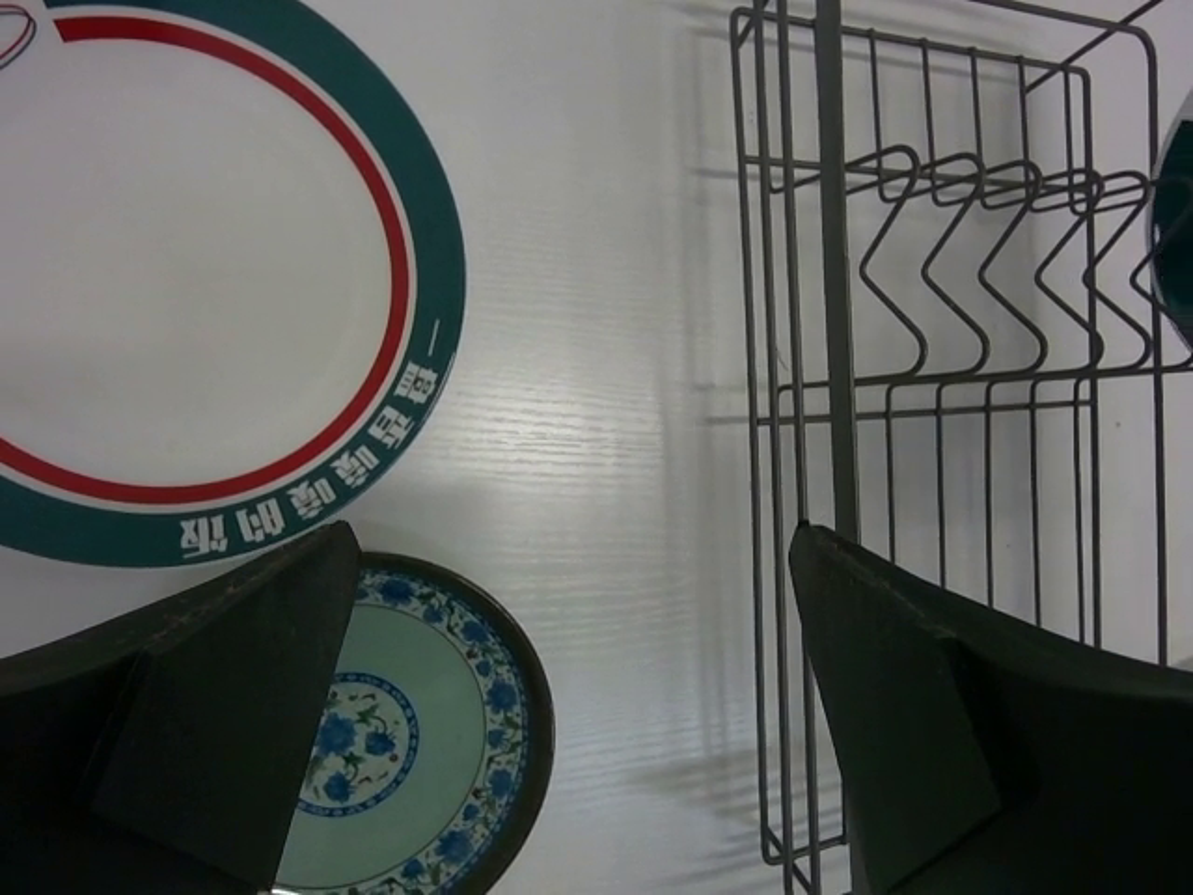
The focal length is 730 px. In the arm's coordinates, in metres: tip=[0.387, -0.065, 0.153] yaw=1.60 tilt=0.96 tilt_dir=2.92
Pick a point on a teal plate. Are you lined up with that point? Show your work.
Teal plate: pixel (433, 754)
Where the gripper would land if lowered straight down: (457, 513)
Gap right in the image ≈ -0.009 m
Gap up in the image ≈ -0.094 m
Image right, in the arm's axes = (cos(yaw), sin(yaw)) = (cos(1.60), sin(1.60)) = (-0.029, 1.000)
Image up, in the arm's axes = (-sin(yaw), cos(yaw)) = (-1.000, -0.029)
Move = gap right * image right + gap up * image up = -0.009 * (-0.029, 1.000) + (-0.094) * (-1.000, -0.029) = (0.094, -0.006) m
Goal = tip + move = (0.387, -0.065) + (0.094, -0.006) = (0.481, -0.071) m
Distance to move = sqrt(0.094^2 + (-0.006)^2) = 0.094 m
Lined up (within 0.02 m)? 0.094 >= 0.02, so no
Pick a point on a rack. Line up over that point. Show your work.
Rack: pixel (972, 414)
Where the gripper would land if lowered straight down: (457, 513)
Gap right in the image ≈ 0.262 m
Gap up in the image ≈ 0.045 m
Image right, in the arm's axes = (cos(yaw), sin(yaw)) = (cos(1.60), sin(1.60)) = (-0.029, 1.000)
Image up, in the arm's axes = (-sin(yaw), cos(yaw)) = (-1.000, -0.029)
Move = gap right * image right + gap up * image up = 0.262 * (-0.029, 1.000) + 0.045 * (-1.000, -0.029) = (-0.053, 0.261) m
Goal = tip + move = (0.387, -0.065) + (-0.053, 0.261) = (0.334, 0.196) m
Distance to move = sqrt((-0.053)^2 + 0.261^2) = 0.266 m
Lined up already (within 0.02 m)? 0.266 >= 0.02, so no
